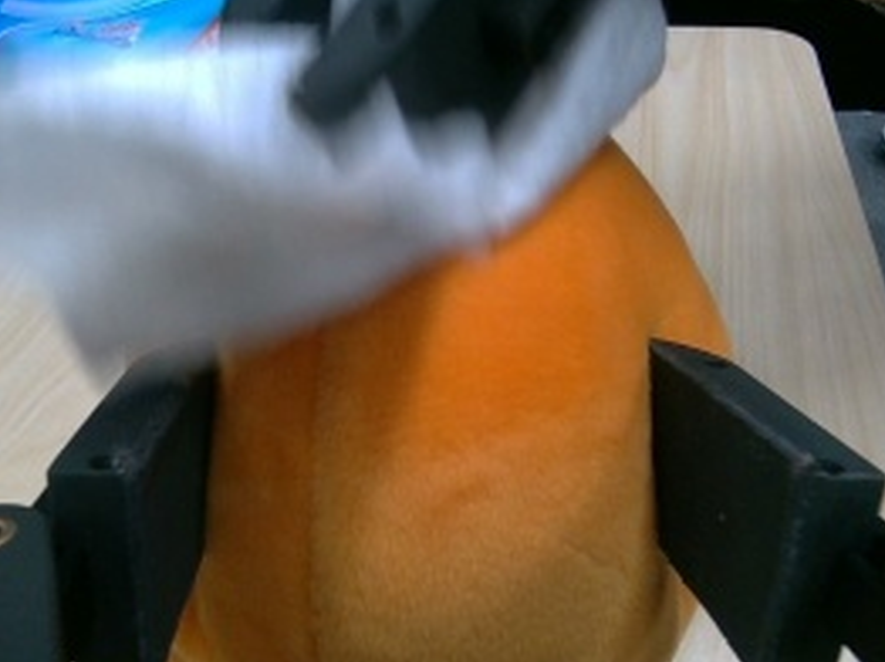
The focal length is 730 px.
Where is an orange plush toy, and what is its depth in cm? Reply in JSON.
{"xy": [444, 602], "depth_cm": 7.3}
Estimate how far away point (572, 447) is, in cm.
7.7
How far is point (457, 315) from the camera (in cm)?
8.0
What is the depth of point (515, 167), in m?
0.082
